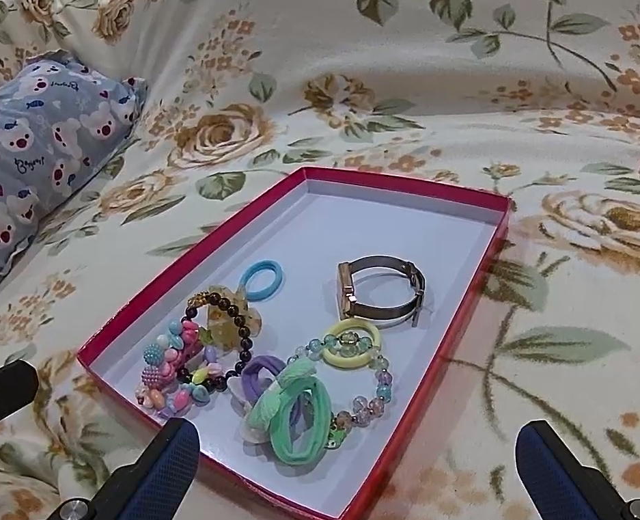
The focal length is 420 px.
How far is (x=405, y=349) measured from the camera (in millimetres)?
245

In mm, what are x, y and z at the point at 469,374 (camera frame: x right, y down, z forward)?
(83, 63, 218)

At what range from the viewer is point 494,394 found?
20.2 cm

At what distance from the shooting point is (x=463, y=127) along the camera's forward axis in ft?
1.608

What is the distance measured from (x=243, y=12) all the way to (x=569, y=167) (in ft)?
1.695

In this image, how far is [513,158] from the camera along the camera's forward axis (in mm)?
412

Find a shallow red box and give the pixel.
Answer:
(472,270)

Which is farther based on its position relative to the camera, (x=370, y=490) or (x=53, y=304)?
(x=53, y=304)

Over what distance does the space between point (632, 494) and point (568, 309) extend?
0.132m

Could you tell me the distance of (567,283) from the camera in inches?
10.11

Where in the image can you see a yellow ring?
(352,344)

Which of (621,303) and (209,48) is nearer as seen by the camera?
(621,303)

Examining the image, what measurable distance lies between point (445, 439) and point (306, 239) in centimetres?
22.0

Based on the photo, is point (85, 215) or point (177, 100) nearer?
point (85, 215)

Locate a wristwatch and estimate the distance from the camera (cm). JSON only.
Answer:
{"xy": [380, 292], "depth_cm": 29.2}

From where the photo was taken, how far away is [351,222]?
0.375 meters

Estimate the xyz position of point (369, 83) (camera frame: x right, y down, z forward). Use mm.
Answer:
(64, -245, 542)

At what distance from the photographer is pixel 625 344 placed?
201 mm

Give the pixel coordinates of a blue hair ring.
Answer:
(260, 277)

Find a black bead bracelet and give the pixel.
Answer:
(216, 334)

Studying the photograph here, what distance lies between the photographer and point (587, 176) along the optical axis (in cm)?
36.0

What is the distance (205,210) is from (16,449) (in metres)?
0.328
